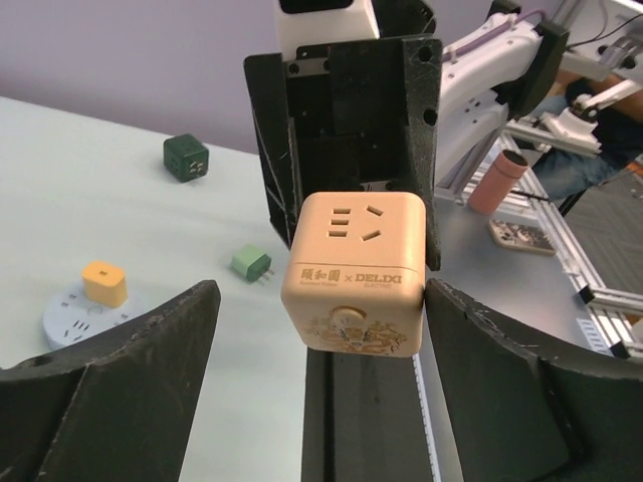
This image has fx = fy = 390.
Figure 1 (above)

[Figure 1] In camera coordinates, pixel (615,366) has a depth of 6.8 centimetres.
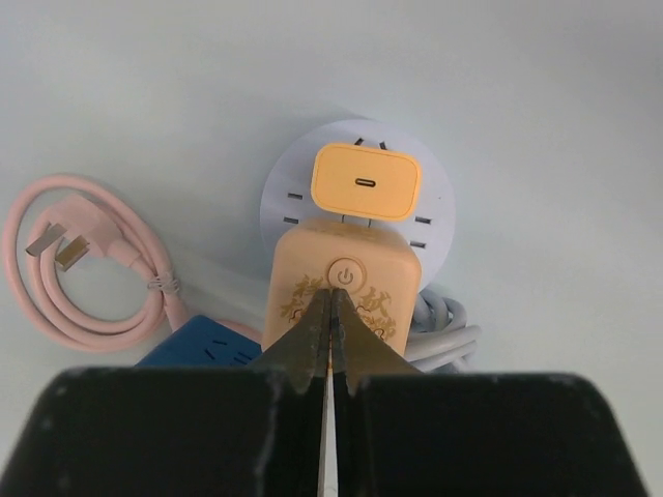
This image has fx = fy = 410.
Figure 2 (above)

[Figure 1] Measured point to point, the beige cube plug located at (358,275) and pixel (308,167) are 12.0 centimetres apart.
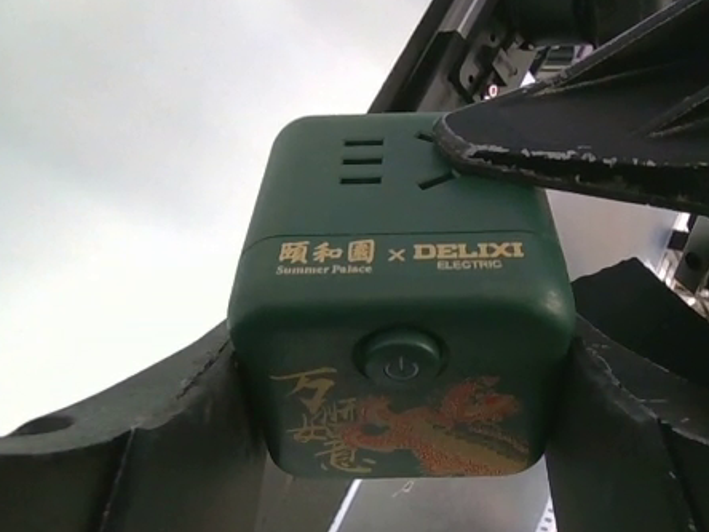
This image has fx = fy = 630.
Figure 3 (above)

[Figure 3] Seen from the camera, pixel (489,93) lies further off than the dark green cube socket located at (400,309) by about 36.9 centimetres.
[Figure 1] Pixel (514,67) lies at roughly 42.7 centimetres from the camera.
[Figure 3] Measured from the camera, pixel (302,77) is 37.8 centimetres away.
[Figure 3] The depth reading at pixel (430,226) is 10.6 centimetres.
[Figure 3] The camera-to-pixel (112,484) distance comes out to 6.4 centimetres.
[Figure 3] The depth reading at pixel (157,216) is 33.9 centimetres.
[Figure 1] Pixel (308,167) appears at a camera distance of 25.2 centimetres.
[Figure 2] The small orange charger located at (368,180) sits 15.8 centimetres from the camera.
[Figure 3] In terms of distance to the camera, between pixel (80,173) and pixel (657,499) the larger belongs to pixel (80,173).
